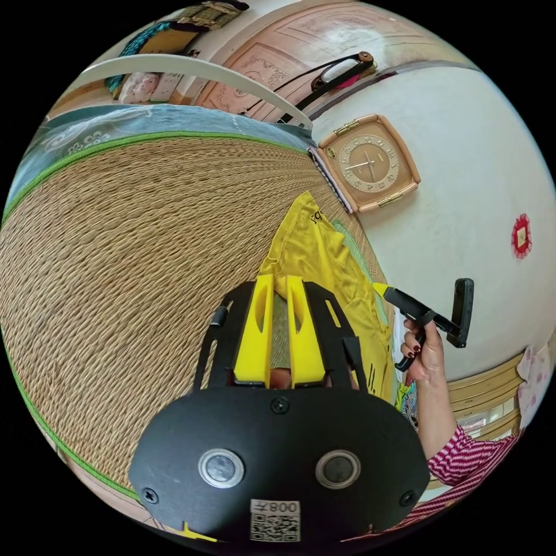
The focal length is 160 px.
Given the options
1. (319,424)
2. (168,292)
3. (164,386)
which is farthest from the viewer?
(168,292)

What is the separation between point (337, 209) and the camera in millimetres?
464

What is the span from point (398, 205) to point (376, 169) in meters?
0.175

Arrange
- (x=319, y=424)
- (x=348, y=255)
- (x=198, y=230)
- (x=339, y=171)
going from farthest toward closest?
(x=339, y=171) > (x=348, y=255) > (x=198, y=230) > (x=319, y=424)

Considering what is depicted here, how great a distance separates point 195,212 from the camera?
13.3 centimetres

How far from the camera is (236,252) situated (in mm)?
159

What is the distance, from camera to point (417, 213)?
495 mm

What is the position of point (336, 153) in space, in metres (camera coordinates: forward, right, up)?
(0.477, 0.210, 0.489)

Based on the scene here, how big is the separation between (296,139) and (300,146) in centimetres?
4.6

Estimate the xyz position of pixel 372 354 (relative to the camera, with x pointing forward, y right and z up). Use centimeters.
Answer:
(38.2, 25.2, -19.4)

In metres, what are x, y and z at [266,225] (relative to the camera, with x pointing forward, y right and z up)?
(0.205, -0.019, 0.076)

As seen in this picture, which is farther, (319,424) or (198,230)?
(198,230)

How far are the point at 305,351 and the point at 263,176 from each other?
26.1 centimetres

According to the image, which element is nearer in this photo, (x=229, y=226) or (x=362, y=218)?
(x=229, y=226)

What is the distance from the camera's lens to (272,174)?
0.817 feet

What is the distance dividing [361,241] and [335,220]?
23.1 centimetres

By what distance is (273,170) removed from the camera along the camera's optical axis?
0.835 feet

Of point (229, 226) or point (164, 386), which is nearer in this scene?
point (164, 386)

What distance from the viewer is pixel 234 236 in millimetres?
161

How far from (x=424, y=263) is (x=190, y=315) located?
0.896 metres

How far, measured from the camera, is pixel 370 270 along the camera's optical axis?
557 mm

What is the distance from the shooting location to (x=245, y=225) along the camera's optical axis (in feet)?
0.582

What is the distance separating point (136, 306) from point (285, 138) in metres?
0.517
